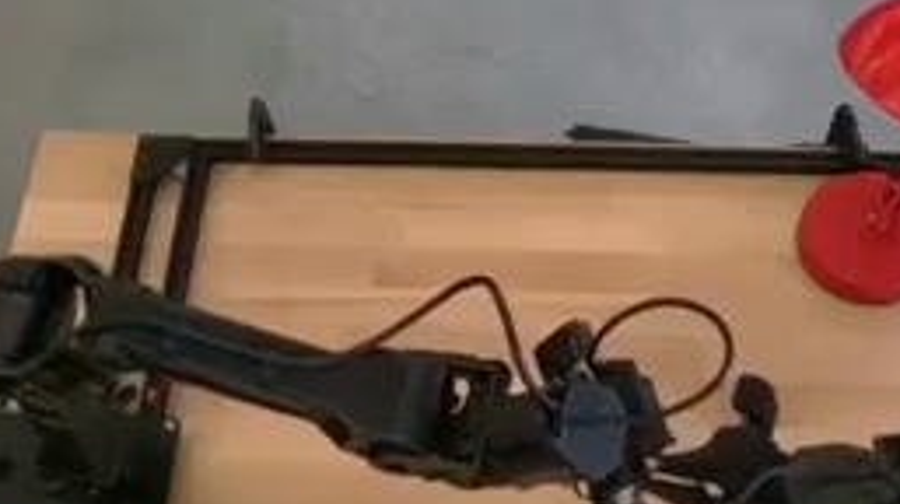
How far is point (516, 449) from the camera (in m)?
0.705
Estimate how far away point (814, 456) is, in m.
0.803
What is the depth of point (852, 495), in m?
0.787
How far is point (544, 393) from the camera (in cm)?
68.8
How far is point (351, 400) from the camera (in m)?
0.701
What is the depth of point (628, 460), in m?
0.823
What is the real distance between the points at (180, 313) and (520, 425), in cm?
21.8
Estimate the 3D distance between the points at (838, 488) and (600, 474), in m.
0.171
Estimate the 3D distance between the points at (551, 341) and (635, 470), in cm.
11.8
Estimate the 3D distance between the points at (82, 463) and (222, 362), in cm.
29.6
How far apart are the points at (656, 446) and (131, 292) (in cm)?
39.9
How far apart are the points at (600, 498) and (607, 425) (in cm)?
11.9
